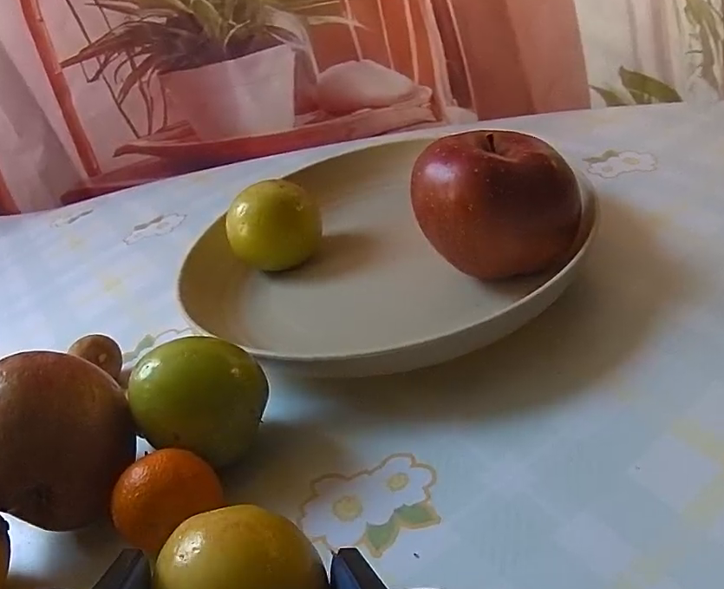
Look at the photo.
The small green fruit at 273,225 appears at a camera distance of 309 mm.
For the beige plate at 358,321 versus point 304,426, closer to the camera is point 304,426.
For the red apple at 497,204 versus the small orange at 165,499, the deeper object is the red apple.
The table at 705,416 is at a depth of 193 mm.
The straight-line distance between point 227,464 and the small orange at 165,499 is 37 mm.
